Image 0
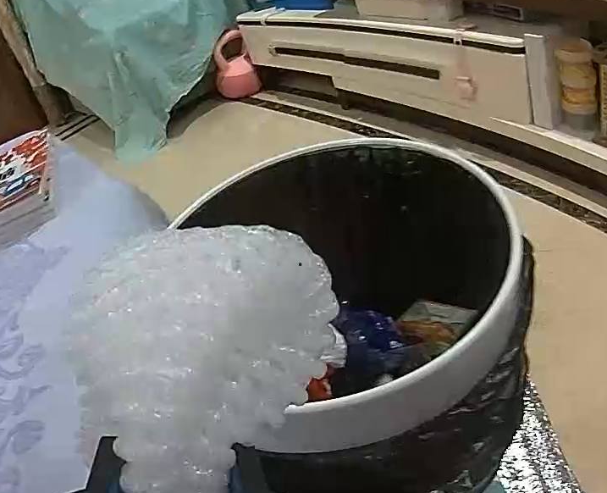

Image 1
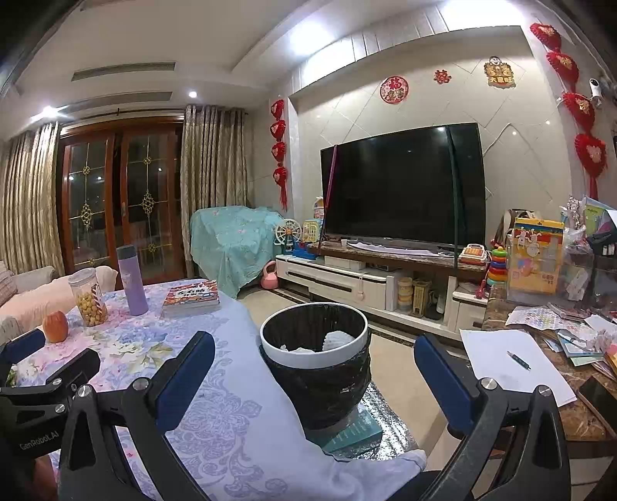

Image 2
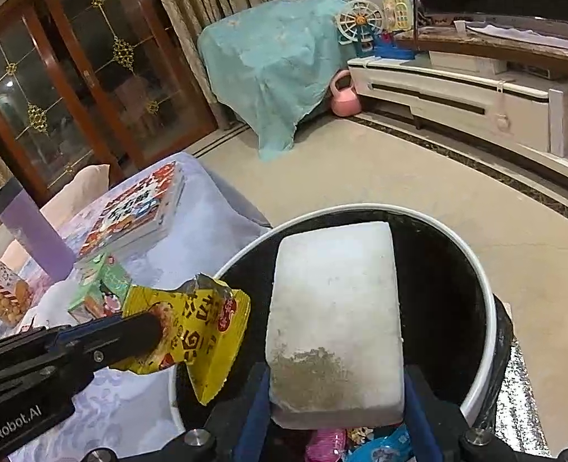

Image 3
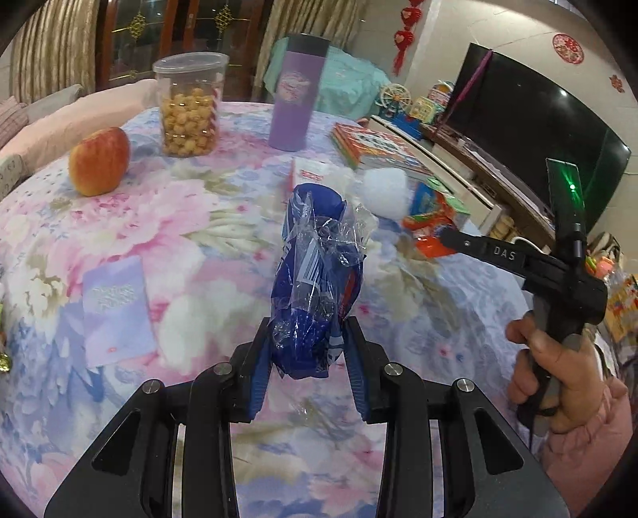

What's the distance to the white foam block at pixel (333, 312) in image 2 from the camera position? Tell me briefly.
The depth is 0.12 metres.
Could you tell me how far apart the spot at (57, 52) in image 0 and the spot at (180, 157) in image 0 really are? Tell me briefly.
roughly 0.90 metres
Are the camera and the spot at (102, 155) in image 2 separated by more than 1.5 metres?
Yes.
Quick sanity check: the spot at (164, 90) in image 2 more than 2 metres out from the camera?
Yes.
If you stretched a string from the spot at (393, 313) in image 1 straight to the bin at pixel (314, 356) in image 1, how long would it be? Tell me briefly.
The distance is about 1.10 metres.
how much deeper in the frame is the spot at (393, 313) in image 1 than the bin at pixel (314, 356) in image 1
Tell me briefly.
0.98 metres behind.
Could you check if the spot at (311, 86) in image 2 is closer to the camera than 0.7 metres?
No.
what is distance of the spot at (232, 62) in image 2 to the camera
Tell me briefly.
Maybe 1.90 metres.
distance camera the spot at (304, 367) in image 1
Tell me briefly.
0.35 metres from the camera.
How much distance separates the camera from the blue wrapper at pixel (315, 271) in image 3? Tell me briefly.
I'd estimate 0.10 metres.
